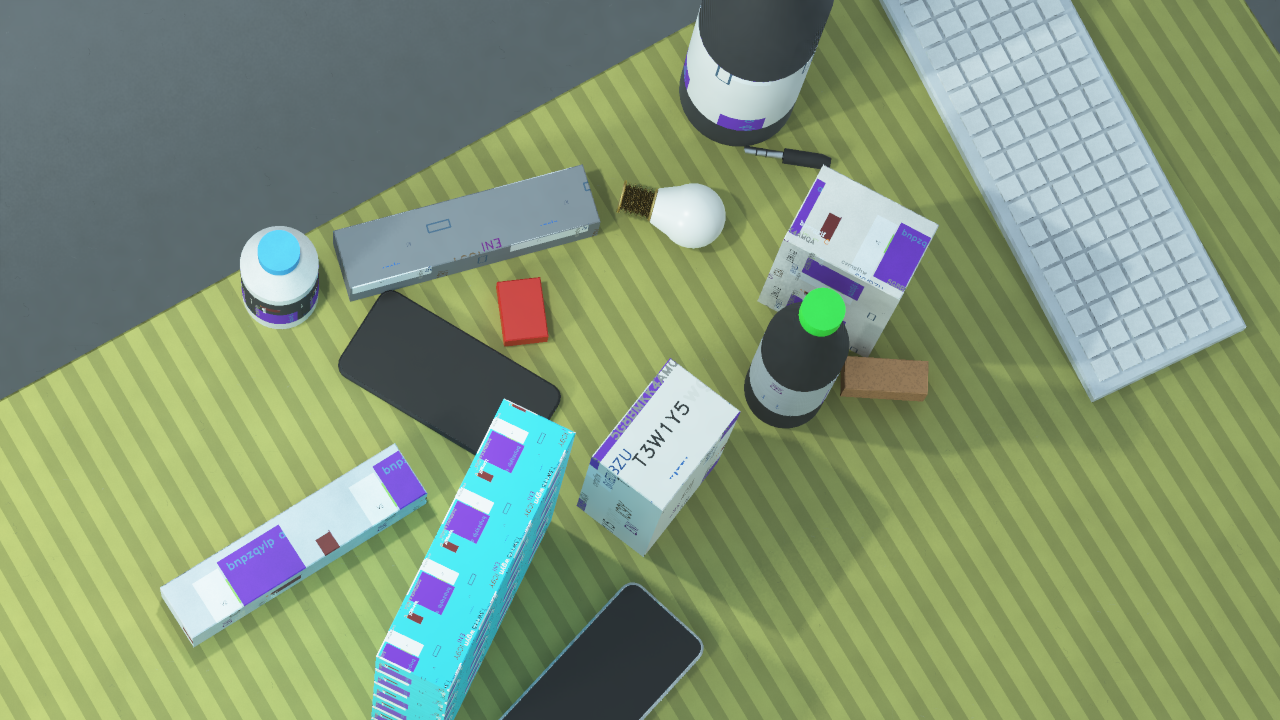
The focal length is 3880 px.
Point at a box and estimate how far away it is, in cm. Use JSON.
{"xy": [294, 545], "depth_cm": 276.1}
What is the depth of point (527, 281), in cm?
284.3
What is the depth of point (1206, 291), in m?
2.882
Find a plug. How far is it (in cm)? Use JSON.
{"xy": [792, 156], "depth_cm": 288.8}
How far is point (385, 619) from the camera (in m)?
2.791
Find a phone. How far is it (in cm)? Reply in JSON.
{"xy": [439, 372], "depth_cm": 283.0}
